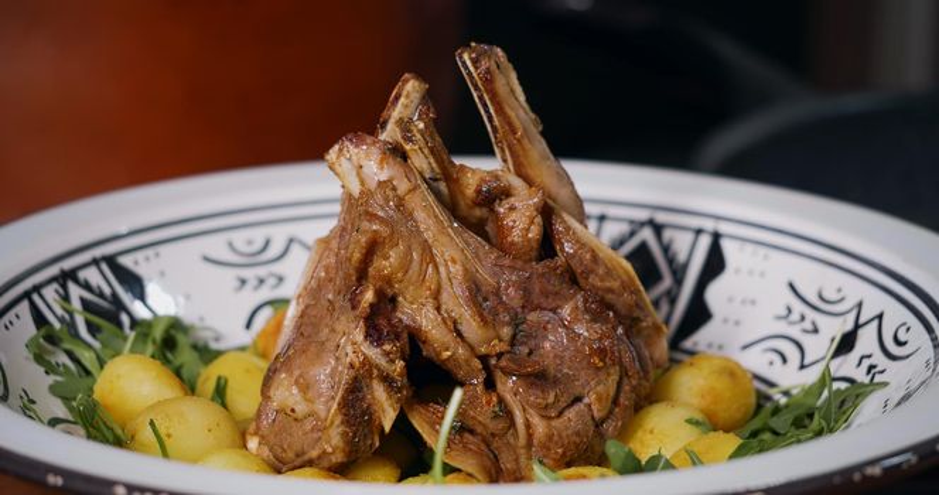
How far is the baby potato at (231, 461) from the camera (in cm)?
69.7
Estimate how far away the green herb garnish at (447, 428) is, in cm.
65.1
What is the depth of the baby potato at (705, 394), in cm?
77.8
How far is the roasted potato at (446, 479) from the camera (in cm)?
68.5
